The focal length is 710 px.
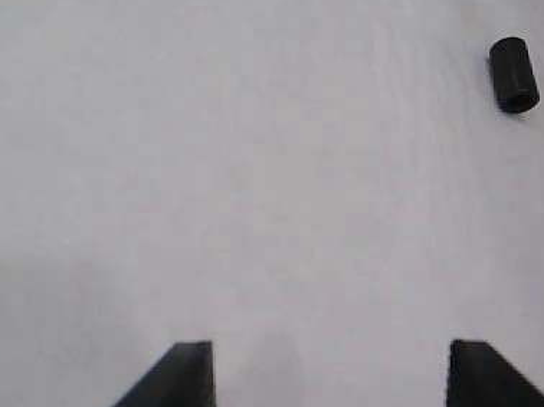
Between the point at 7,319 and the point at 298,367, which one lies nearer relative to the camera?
the point at 7,319

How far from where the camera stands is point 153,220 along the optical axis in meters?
0.205

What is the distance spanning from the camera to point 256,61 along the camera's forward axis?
25.7cm

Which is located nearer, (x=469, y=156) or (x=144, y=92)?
(x=144, y=92)

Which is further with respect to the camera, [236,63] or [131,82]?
[236,63]

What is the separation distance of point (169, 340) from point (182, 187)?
0.158 ft

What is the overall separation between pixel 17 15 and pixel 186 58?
52mm

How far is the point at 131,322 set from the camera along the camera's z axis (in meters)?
0.188

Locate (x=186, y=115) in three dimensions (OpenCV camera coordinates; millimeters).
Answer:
(-27, -28, 229)

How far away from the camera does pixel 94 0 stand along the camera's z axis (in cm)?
23.4

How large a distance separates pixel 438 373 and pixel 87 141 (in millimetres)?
130

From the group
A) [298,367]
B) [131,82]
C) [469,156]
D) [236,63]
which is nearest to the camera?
[298,367]

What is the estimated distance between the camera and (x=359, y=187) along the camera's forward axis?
0.823ft

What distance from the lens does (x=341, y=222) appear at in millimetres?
239

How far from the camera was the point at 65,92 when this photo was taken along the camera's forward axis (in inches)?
8.35

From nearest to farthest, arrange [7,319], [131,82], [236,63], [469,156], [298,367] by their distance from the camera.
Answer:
[7,319] < [298,367] < [131,82] < [236,63] < [469,156]

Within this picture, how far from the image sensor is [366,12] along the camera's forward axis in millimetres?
304

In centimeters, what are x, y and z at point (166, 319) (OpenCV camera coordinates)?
(-2.8, 3.1, 19.3)

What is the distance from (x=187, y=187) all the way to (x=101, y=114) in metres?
0.033

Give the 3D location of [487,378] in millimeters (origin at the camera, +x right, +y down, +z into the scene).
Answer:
(30, 25, 98)

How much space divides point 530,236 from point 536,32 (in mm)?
138

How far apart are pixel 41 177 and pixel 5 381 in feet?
0.181

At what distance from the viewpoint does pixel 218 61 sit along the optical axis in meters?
0.248
